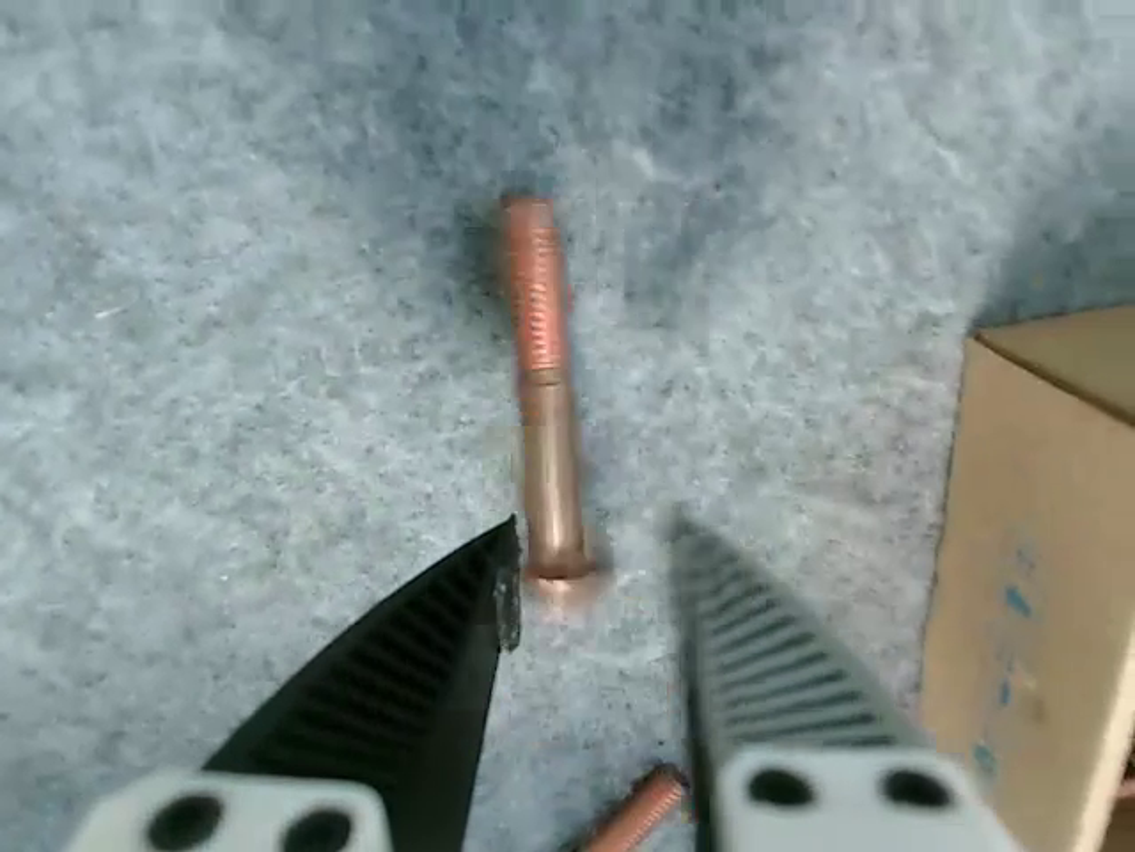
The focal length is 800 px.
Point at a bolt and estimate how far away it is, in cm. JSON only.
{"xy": [538, 354], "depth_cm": 13.9}
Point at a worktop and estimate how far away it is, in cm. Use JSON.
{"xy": [215, 354], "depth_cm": 13.3}
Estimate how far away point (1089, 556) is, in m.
0.132
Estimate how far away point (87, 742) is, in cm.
16.0
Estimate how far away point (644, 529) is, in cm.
16.2
